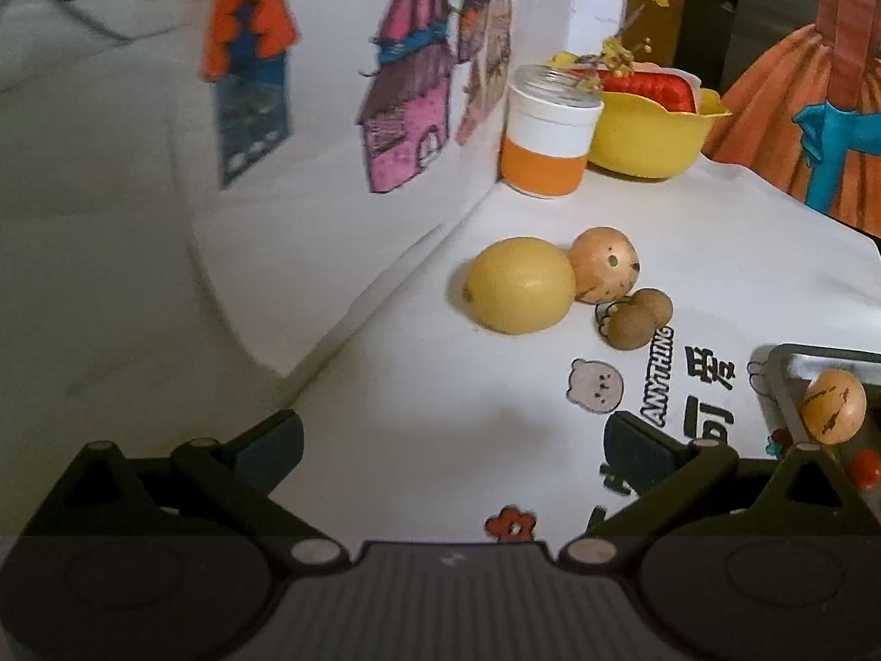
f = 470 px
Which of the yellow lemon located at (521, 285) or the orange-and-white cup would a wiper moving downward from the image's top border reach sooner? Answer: The orange-and-white cup.
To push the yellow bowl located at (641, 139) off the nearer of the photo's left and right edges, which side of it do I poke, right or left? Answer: Left.
